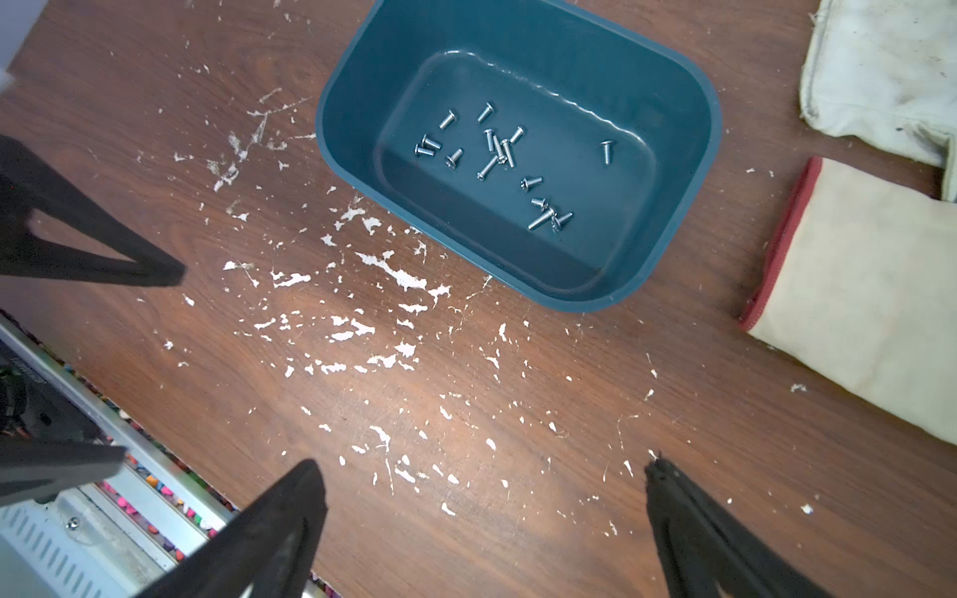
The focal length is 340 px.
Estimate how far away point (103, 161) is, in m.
0.338
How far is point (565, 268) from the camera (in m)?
0.258
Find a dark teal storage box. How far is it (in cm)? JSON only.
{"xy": [573, 77], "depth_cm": 25.7}
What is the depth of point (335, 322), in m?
0.283
